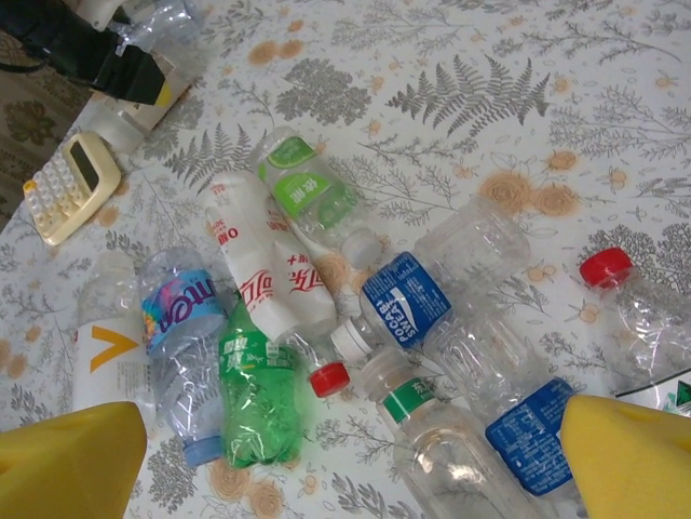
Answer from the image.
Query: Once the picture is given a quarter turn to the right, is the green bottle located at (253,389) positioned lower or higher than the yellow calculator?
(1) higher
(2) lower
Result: (2)
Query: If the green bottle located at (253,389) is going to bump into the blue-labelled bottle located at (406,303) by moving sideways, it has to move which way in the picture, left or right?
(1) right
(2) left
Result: (1)
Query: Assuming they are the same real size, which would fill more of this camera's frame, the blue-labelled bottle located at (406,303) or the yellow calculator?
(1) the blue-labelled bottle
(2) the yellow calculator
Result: (1)
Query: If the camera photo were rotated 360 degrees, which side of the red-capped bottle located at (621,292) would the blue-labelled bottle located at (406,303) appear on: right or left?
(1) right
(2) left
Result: (2)
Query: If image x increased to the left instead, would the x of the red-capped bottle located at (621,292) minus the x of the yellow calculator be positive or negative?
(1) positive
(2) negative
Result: (2)
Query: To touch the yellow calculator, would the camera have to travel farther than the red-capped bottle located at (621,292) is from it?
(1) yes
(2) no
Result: (1)
